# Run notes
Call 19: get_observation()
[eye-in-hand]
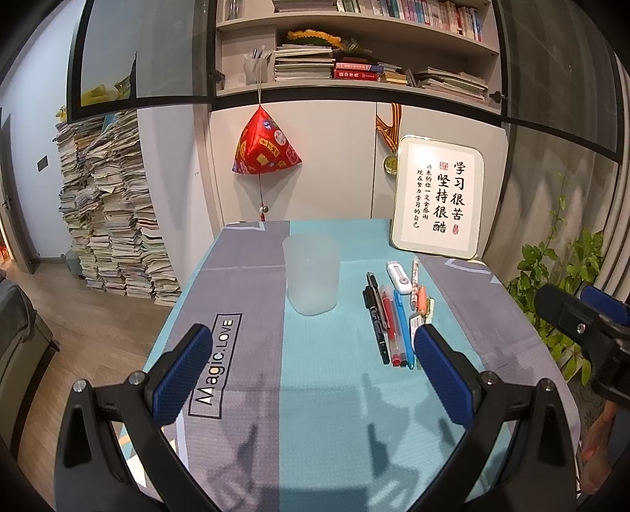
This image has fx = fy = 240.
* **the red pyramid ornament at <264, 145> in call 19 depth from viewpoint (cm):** 55.5
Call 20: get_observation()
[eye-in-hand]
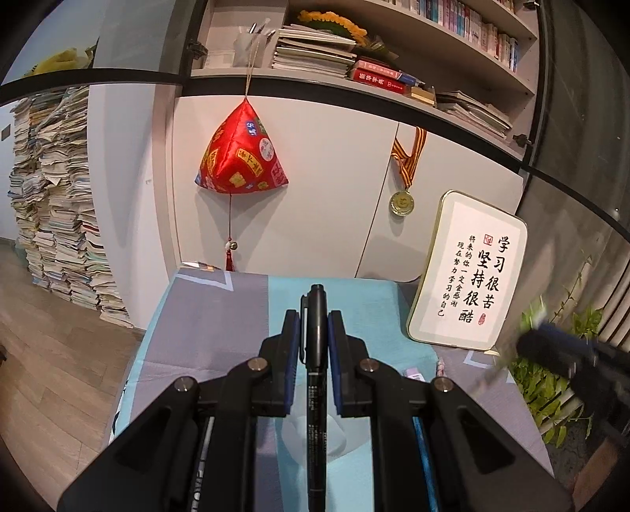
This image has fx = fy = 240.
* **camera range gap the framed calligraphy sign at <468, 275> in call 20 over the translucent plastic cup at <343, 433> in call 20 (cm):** 11.0
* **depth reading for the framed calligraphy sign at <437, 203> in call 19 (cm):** 43.9
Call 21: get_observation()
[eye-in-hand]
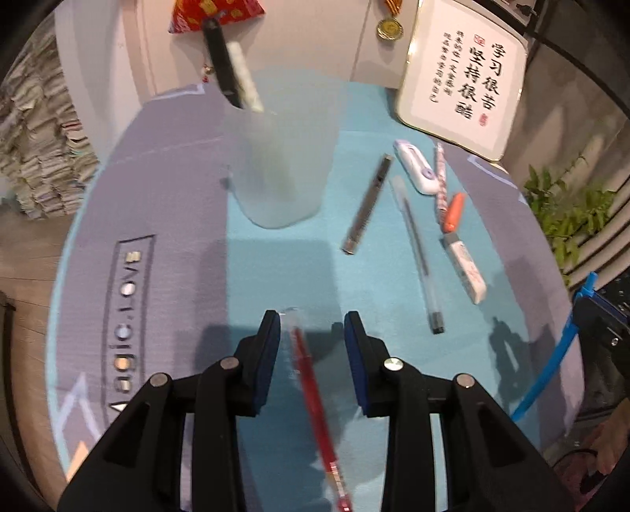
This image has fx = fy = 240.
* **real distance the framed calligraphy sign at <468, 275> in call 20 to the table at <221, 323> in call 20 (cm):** 38.1
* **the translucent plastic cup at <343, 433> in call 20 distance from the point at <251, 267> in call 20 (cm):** 52.3
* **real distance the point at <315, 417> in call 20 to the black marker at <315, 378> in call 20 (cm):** 2.0
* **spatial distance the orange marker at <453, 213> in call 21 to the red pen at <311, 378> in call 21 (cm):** 18.6
